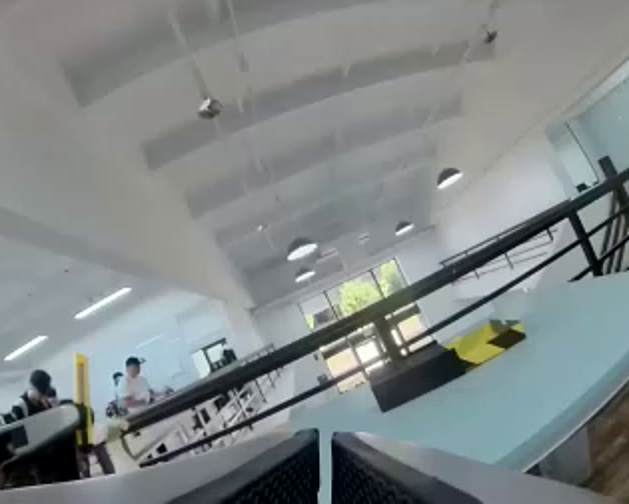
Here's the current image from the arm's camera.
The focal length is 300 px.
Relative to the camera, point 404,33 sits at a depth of 10.9 ft.
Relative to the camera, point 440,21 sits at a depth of 10.7 ft.
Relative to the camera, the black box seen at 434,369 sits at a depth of 2.3 ft.
